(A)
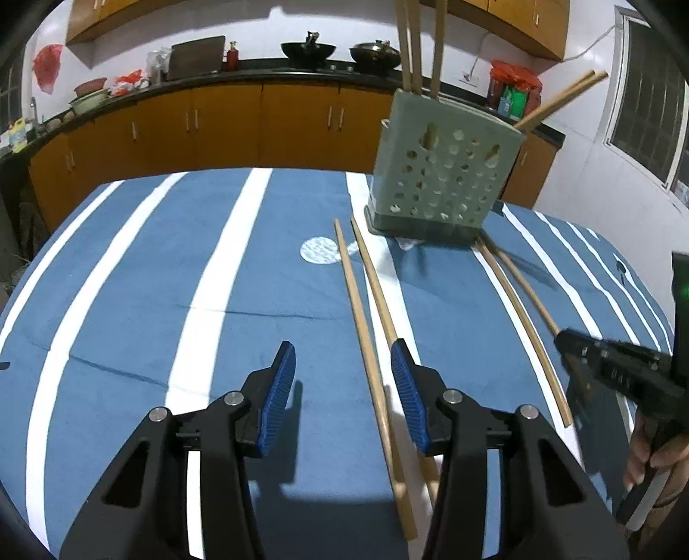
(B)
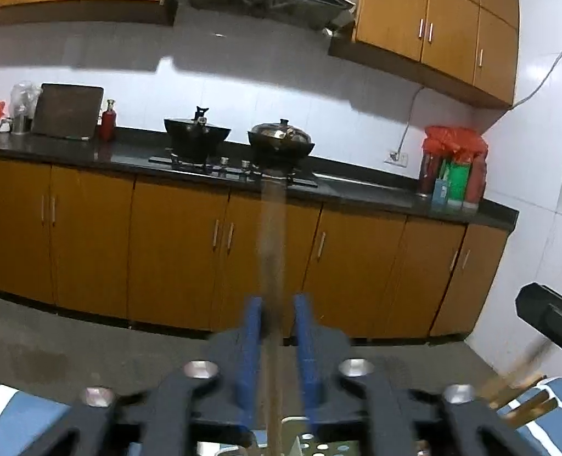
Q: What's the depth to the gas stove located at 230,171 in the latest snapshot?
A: 1370 mm
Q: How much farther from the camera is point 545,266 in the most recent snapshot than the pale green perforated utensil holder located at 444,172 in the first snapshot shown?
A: 1131 mm
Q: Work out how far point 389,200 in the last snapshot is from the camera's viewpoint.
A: 1524 mm
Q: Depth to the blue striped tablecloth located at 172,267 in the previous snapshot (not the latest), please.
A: 192 mm
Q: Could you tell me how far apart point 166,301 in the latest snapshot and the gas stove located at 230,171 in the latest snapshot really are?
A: 623 mm
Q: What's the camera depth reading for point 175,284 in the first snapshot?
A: 180 mm
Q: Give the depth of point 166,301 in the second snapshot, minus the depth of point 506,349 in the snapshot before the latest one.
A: 1208 mm
